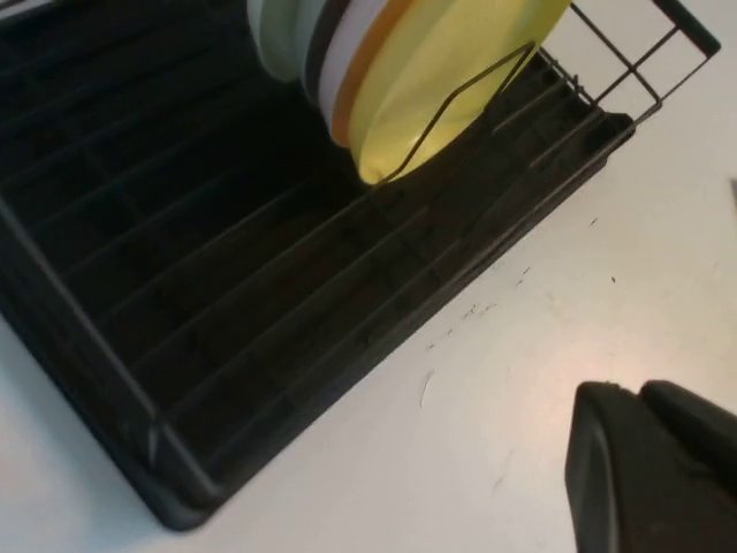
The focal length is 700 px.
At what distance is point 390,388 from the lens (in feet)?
1.37

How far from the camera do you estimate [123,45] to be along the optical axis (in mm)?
436

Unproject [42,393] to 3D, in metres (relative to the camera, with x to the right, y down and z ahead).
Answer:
(-0.168, 0.056, 0.362)

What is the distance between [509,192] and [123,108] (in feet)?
0.81

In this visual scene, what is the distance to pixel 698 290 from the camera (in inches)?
20.07

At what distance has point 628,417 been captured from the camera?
10.4 cm

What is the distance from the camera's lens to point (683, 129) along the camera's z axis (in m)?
0.58

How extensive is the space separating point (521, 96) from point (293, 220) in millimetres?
208

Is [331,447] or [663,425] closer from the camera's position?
[663,425]

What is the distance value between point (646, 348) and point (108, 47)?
1.302ft

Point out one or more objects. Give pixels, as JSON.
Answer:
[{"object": "plate", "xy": [460, 68]}, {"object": "rack", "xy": [230, 300]}]

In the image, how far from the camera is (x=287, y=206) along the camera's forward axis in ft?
1.38

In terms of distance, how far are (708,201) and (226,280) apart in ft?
1.26

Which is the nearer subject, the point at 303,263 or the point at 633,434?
the point at 633,434

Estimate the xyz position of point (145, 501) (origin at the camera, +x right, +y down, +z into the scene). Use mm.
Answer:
(-111, 107, 346)

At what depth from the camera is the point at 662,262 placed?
514mm

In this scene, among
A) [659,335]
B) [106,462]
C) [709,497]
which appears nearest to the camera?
[709,497]

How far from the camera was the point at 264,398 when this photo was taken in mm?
366
